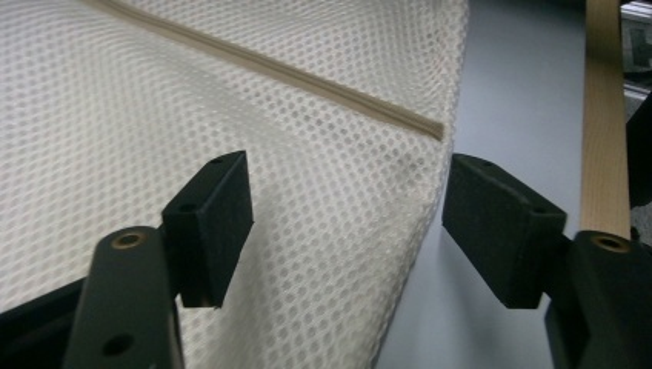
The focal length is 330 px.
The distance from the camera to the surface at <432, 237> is 12.0 centimeters.
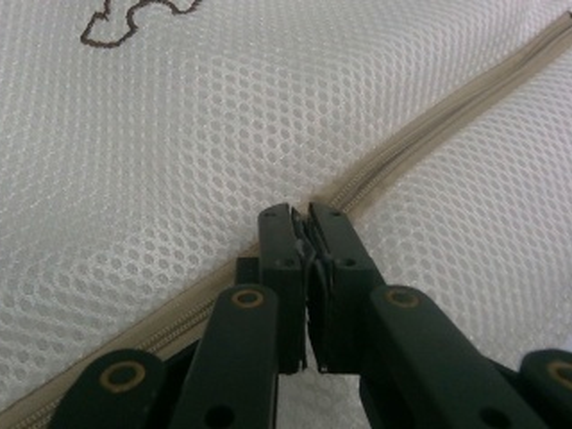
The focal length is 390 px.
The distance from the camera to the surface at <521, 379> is 5.7 centimeters.
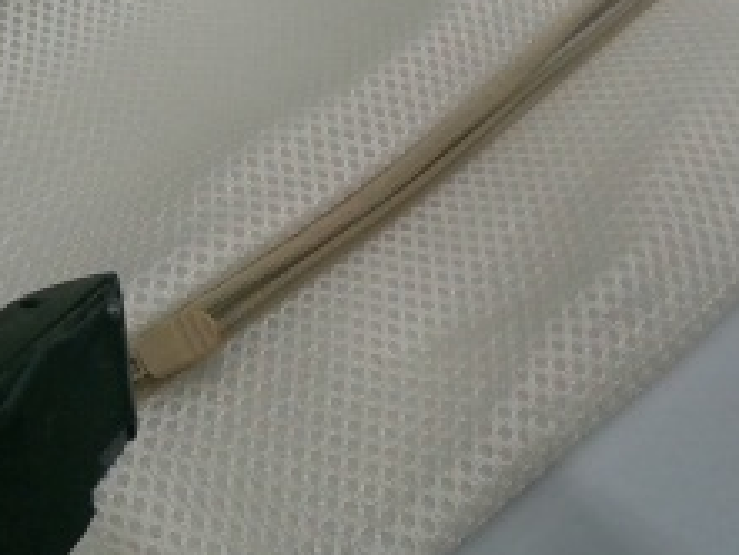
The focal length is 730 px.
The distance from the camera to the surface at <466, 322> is 15.6 centimeters.
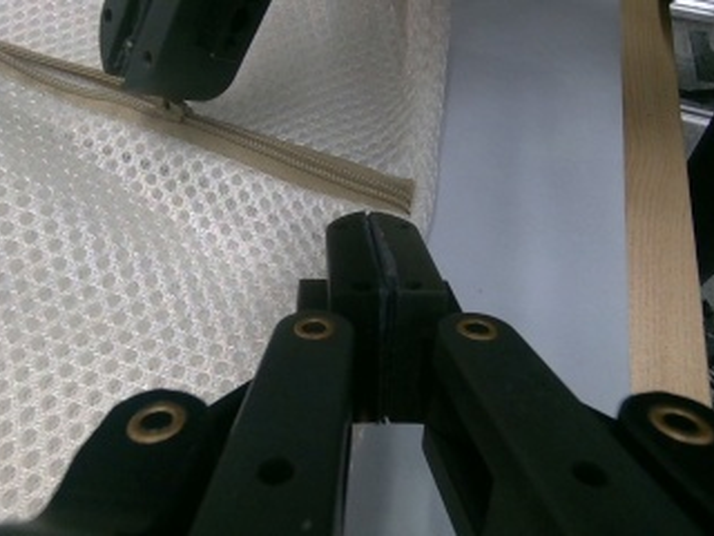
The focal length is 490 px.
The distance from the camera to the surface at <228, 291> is 10.3 centimeters.
